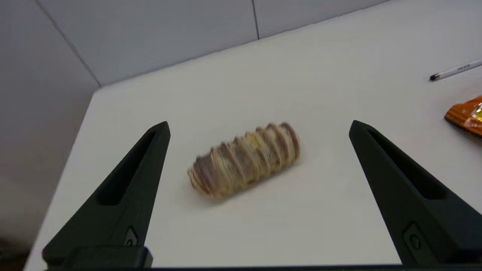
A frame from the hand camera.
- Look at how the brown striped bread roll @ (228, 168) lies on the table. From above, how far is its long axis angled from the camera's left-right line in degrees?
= 23
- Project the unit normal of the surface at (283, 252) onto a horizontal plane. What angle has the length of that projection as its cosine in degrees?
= 90
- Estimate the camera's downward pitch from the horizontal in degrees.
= 45
